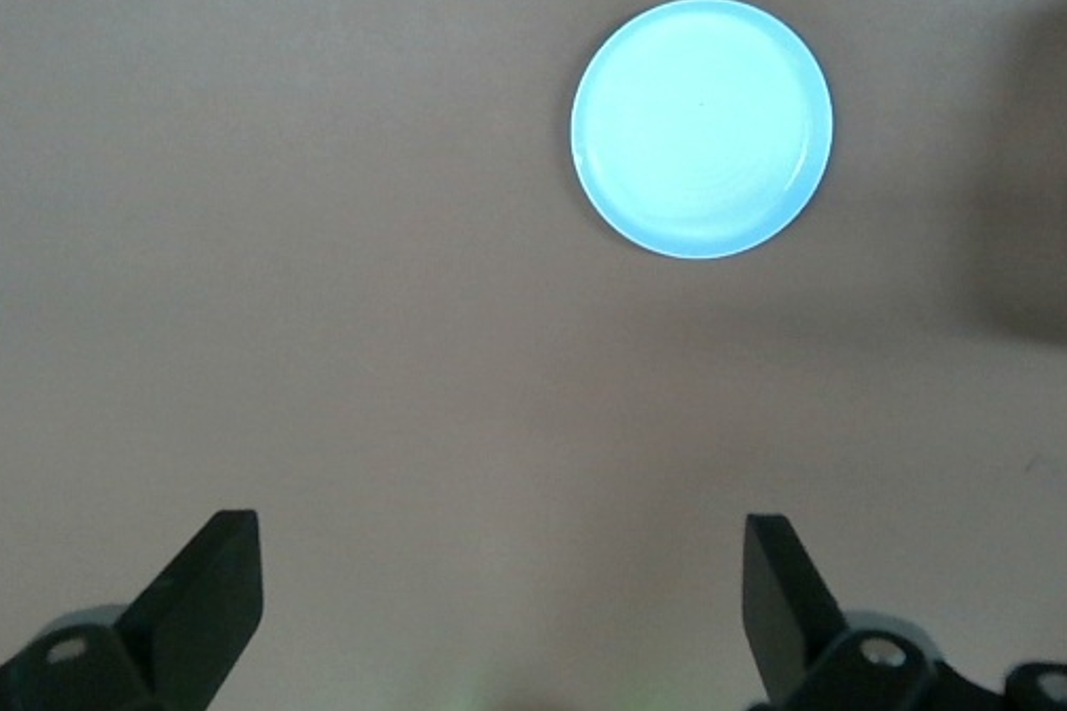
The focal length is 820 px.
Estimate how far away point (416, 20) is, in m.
0.597
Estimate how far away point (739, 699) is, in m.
0.693
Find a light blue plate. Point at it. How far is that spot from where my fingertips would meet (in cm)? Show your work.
Where the fingertips would meet: pixel (501, 560), depth ≈ 16.4 cm
Light blue plate: pixel (703, 108), depth ≈ 59.2 cm
Forward = object depth - fingertip depth = 59.2 - 16.4 = 42.8 cm
Right of the fingertips ≈ 11.9 cm
Down from the fingertips ≈ -16.4 cm
Straight-line distance = √(forward² + right² + down²) = √(42.8² + 11.9² + (-16.4)²) = 47.4 cm
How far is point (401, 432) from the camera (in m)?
0.662
